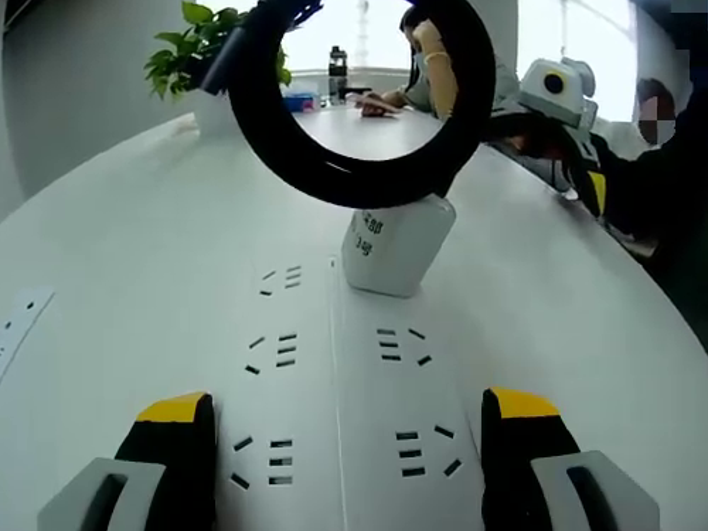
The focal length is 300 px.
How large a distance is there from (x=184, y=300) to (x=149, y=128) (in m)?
2.465

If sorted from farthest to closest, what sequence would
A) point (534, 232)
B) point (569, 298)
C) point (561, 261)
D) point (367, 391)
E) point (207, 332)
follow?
point (534, 232)
point (561, 261)
point (569, 298)
point (207, 332)
point (367, 391)

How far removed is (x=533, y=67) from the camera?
0.225 meters

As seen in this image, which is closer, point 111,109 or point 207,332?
point 207,332

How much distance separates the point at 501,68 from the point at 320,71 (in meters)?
1.593

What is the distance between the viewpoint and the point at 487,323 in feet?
0.560

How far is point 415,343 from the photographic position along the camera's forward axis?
12.2 centimetres

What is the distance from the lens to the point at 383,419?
3.65 inches

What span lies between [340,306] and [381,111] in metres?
0.767

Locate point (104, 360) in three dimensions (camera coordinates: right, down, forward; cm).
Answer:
(-15.6, 6.2, 13.3)

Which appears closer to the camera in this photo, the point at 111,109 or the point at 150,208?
the point at 150,208

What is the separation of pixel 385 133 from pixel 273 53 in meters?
0.541

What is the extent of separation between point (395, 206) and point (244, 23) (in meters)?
0.086

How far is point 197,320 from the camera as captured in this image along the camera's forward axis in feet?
0.554

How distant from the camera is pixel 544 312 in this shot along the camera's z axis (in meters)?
0.176

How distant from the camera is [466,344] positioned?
0.158 meters

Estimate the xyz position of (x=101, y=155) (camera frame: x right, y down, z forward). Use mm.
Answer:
(-830, -360, 675)

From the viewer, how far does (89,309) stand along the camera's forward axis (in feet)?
0.541

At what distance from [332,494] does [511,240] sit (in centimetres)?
25.2

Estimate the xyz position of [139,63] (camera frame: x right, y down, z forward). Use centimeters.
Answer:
(-162.8, -154.7, 144.9)

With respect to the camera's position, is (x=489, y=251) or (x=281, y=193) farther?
(x=281, y=193)

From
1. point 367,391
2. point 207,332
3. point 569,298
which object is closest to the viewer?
point 367,391

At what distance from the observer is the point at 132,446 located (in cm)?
6.1
